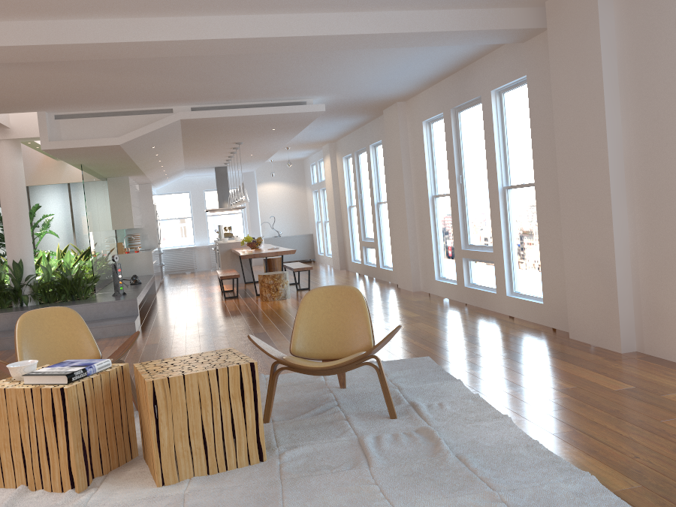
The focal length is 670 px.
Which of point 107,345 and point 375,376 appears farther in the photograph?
point 107,345

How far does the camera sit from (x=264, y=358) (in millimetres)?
5908

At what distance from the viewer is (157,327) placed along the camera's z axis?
27.5 ft

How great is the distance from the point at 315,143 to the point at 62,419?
1111 centimetres

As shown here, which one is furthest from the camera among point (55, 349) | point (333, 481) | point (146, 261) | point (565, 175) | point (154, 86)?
point (146, 261)

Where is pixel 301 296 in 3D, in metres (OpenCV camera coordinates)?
(-0.56, 0.66, 10.24)

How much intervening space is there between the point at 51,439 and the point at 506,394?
103 inches

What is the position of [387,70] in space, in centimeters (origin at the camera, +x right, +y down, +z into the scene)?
(54, -197, 716)

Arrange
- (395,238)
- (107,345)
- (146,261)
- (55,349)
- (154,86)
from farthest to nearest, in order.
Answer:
1. (146,261)
2. (395,238)
3. (107,345)
4. (154,86)
5. (55,349)

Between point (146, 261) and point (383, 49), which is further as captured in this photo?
point (146, 261)

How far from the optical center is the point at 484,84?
698 cm

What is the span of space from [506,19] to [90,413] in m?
4.42

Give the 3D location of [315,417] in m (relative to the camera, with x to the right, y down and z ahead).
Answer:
(-0.14, 0.98, 4.01)

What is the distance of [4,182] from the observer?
870cm

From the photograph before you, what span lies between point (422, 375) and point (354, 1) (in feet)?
9.26

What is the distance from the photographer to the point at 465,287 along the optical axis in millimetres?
8017

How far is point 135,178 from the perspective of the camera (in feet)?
43.2

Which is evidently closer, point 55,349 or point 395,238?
point 55,349

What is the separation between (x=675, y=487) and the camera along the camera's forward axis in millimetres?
2711

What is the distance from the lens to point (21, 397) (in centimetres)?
324

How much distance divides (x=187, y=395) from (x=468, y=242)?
531cm

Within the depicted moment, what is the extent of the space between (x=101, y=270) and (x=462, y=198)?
5892mm

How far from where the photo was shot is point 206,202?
1802 cm
